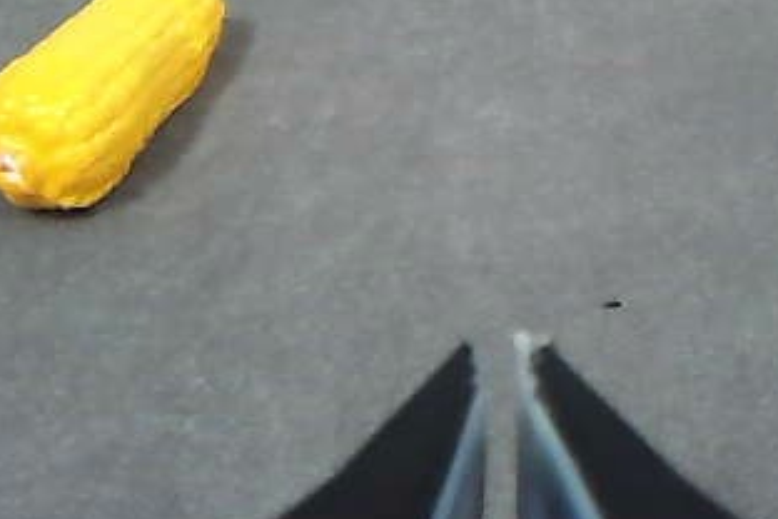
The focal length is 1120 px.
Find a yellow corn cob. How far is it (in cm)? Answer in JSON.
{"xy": [63, 118], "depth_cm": 33.0}
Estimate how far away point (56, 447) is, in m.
0.272
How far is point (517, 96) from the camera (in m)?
0.401
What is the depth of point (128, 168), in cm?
35.7
